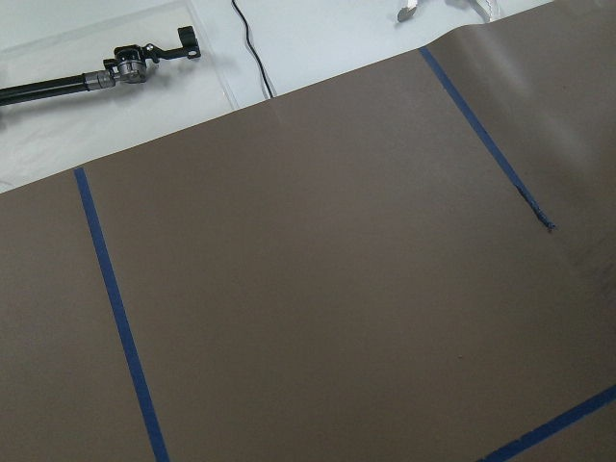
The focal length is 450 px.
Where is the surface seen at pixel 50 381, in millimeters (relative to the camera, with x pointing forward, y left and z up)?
(378, 218, -125)

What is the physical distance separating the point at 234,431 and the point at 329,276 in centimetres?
15.4

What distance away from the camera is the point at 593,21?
0.543m

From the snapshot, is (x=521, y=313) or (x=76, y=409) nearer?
(x=76, y=409)

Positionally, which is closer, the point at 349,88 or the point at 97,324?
the point at 97,324

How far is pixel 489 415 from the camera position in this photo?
0.374 meters

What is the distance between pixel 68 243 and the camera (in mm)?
424

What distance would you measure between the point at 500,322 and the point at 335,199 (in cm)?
19.0

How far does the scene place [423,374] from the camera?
1.264 feet

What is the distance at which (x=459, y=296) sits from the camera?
411 mm

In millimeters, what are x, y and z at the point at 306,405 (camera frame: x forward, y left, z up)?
(375, 2, -144)

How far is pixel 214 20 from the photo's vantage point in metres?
0.666

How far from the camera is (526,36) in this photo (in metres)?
0.532

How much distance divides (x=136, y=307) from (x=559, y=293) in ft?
1.274

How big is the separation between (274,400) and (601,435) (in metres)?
0.273

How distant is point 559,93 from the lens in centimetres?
50.1

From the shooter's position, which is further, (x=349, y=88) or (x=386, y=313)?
(x=349, y=88)

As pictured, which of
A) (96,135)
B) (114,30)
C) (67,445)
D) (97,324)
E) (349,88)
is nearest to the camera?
(67,445)

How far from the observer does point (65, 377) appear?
1.244ft

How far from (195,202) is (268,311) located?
0.132 metres

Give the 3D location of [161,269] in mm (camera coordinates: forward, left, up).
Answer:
(416, 137, -34)

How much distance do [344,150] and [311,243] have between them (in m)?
0.109

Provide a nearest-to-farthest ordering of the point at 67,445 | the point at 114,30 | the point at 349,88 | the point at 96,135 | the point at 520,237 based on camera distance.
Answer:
the point at 67,445, the point at 520,237, the point at 349,88, the point at 96,135, the point at 114,30
